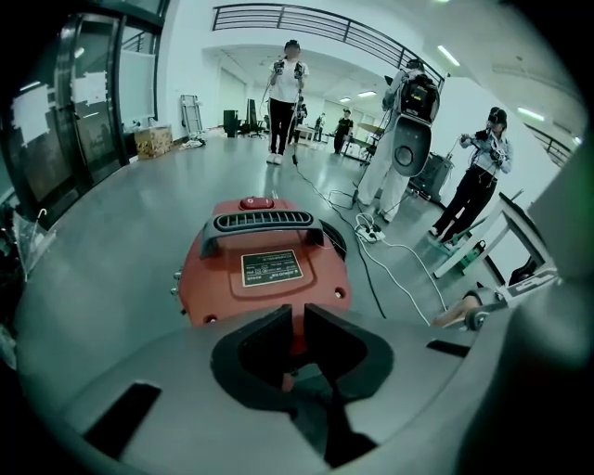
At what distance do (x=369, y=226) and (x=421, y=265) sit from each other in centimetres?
53.5

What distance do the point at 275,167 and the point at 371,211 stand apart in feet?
4.063

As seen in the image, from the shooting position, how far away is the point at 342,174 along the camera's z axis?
1.957 metres

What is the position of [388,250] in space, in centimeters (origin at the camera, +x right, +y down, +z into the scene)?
(67.9, 9.9, 92.3)

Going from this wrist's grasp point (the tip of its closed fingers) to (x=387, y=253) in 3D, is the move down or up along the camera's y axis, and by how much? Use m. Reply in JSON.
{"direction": "down", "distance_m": 0.069}

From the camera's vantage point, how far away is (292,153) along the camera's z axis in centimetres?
236.6

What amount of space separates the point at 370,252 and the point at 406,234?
65.3 centimetres

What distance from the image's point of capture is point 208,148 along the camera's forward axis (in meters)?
1.933

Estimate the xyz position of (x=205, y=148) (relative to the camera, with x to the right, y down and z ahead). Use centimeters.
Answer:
(-155.9, -151.4, 193.3)

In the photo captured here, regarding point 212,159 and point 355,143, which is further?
point 355,143

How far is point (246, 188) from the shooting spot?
1.134m

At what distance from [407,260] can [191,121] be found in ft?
13.793

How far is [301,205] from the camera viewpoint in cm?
109.7

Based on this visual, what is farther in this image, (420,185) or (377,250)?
(420,185)

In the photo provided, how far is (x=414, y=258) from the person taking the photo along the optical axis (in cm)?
92.5

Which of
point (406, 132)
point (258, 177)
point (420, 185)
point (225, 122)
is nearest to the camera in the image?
point (406, 132)

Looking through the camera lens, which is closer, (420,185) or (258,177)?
(258,177)

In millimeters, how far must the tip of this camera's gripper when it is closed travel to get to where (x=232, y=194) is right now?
1128

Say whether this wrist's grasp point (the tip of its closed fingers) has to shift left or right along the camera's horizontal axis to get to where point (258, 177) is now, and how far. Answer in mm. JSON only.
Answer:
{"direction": "left", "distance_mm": 390}

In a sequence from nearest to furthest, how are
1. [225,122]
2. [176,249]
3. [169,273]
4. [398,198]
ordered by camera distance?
[169,273], [176,249], [398,198], [225,122]

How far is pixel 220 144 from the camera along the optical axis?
7.355ft

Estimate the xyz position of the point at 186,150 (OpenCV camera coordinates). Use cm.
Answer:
(-185.4, -145.1, 177.8)

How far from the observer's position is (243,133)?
4779mm

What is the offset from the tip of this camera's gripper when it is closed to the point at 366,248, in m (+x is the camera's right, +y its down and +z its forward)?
(0.463, 0.025, 0.776)

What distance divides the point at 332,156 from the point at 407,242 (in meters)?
2.731

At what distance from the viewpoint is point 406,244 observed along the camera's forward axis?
1.035 meters

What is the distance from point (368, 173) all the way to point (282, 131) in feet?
4.130
